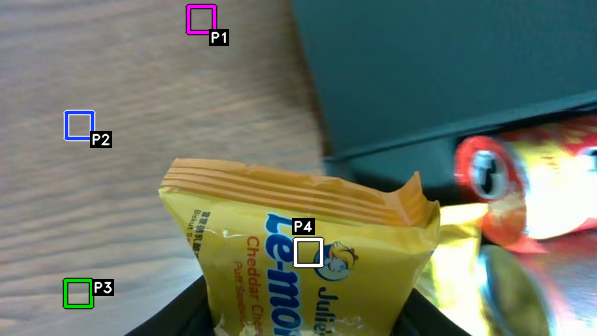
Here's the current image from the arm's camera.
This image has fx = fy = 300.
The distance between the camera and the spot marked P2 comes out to 21.8 cm.
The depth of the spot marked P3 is 22.4 cm.
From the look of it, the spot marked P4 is 6.0 cm from the camera.
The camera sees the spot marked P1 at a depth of 21.6 cm.
